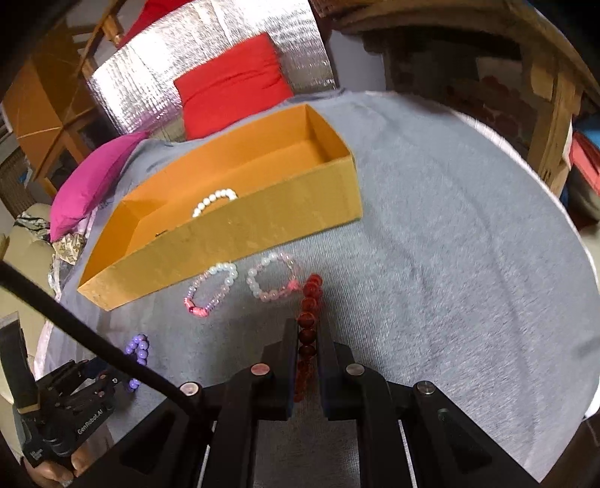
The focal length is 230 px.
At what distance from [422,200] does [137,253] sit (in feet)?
0.890

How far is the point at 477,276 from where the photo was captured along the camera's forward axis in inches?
5.32

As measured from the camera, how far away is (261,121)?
0.279 m

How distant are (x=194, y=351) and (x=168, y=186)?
0.294 m

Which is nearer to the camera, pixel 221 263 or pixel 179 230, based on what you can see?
pixel 179 230

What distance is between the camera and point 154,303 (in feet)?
0.704

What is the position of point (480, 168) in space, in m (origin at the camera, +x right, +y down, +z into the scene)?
(0.208, -0.113, 0.194)

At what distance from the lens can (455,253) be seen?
5.93 inches

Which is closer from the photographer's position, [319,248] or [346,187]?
[346,187]

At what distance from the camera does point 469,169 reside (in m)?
0.196

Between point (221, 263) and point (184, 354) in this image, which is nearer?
point (184, 354)

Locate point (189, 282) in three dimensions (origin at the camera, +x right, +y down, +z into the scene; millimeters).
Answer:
(-116, 18, 214)

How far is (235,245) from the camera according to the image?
0.634 feet

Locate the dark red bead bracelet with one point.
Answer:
(308,323)

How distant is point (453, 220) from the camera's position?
16.7 centimetres

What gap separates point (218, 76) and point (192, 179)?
0.607 meters

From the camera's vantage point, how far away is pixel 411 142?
0.810ft

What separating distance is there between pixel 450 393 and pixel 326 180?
0.165 meters
